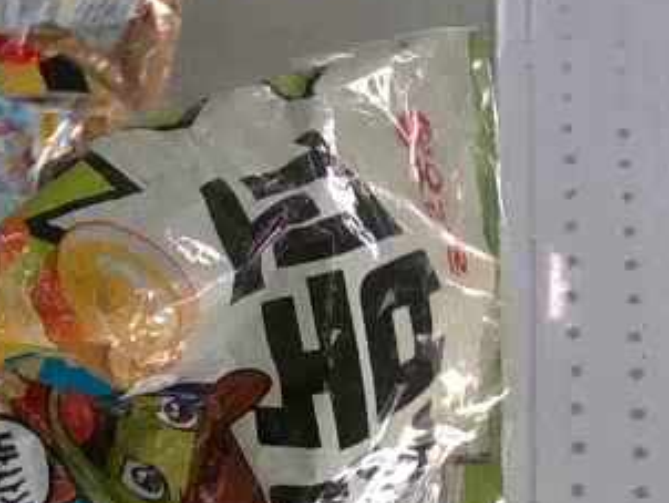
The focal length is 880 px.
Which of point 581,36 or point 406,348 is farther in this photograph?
point 581,36

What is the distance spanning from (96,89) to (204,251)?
243 mm

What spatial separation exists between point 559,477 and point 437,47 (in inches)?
7.57

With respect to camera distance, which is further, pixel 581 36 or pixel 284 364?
pixel 581 36

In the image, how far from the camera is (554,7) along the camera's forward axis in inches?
16.92

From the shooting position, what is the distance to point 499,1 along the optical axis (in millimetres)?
430

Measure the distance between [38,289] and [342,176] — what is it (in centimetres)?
7.4

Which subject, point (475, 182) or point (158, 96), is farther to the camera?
point (158, 96)

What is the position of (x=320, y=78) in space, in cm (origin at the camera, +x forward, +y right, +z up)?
(21.9, -0.4, 4.2)

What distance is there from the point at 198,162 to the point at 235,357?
0.142 feet

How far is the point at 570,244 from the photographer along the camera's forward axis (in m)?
0.39

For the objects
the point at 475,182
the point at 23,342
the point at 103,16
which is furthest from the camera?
the point at 103,16

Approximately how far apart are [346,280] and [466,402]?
4.8 cm

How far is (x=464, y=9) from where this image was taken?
1590mm

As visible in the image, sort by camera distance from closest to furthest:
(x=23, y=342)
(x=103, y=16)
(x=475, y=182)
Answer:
(x=23, y=342) → (x=475, y=182) → (x=103, y=16)

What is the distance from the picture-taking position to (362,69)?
22.2cm

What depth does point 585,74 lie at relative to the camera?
1.370 ft

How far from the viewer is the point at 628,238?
0.39 meters

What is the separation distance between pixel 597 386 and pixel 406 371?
0.619 ft

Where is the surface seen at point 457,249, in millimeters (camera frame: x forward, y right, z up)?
(220, 30, 0)

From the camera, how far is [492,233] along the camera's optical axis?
23.0cm

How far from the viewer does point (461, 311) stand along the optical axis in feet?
0.71

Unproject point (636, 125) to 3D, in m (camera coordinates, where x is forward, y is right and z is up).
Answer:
(0.410, 0.135, 0.056)
